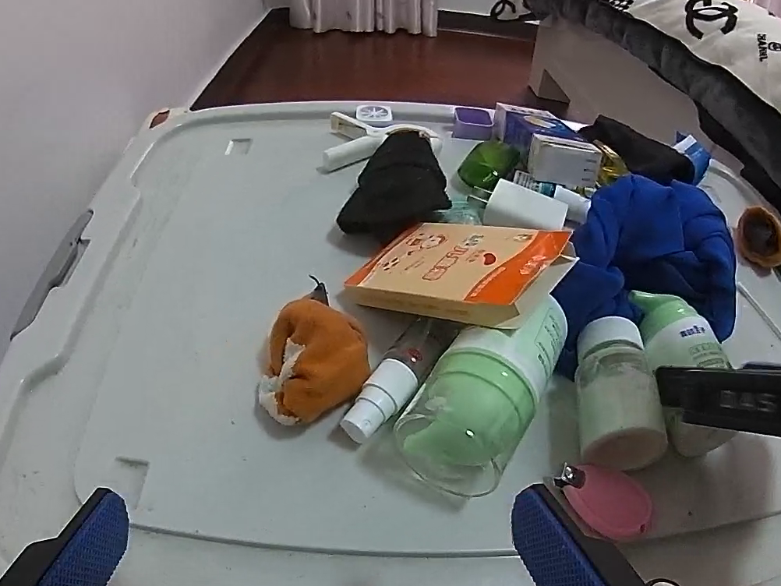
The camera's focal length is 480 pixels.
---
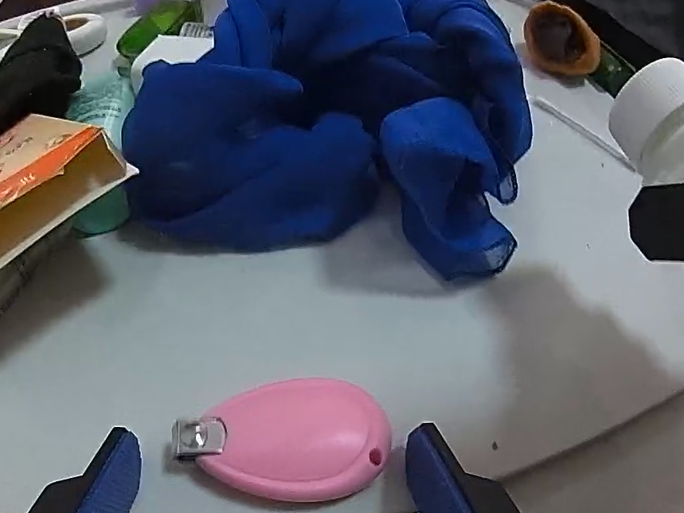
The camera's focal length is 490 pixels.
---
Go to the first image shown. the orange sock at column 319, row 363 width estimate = 5.6 cm
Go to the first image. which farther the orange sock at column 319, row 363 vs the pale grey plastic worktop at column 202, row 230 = The pale grey plastic worktop
